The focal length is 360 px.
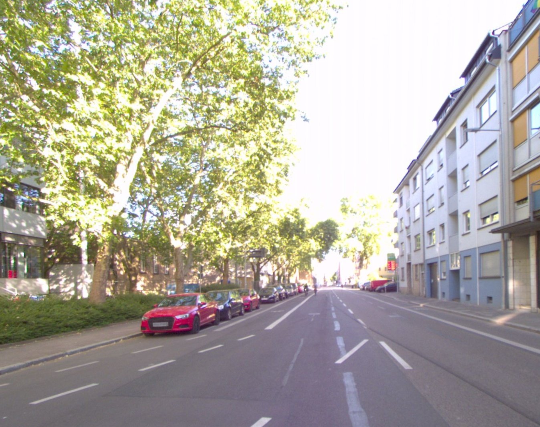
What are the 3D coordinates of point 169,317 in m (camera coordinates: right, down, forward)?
(-3.19, 3.45, 12.10)

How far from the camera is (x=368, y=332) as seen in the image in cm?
1108

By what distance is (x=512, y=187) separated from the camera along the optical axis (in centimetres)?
1600

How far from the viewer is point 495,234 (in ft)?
50.8

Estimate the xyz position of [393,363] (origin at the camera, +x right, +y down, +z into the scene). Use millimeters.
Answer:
(2551, 3032, 6717)

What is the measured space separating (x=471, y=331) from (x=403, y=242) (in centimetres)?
3098

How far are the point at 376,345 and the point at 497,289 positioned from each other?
11.8 m

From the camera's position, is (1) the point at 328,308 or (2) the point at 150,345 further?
(1) the point at 328,308

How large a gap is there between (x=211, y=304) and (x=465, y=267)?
16.1 metres

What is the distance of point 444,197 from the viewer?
2635cm

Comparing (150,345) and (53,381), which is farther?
(150,345)

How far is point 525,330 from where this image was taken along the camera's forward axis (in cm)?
1017

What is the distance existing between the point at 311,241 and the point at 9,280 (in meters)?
42.3

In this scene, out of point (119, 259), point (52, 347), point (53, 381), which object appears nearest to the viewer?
point (53, 381)

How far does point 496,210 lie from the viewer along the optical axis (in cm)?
1757

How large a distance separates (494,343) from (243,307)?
13475 mm

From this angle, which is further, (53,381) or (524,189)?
(524,189)

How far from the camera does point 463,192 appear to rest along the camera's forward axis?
22.0 m

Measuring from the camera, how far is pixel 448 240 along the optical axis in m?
24.6

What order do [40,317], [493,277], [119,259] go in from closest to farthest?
[40,317], [493,277], [119,259]

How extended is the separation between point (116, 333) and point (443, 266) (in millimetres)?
22451

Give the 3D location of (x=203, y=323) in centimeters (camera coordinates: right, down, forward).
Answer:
(-233, 409, 1328)

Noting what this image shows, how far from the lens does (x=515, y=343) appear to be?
331 inches
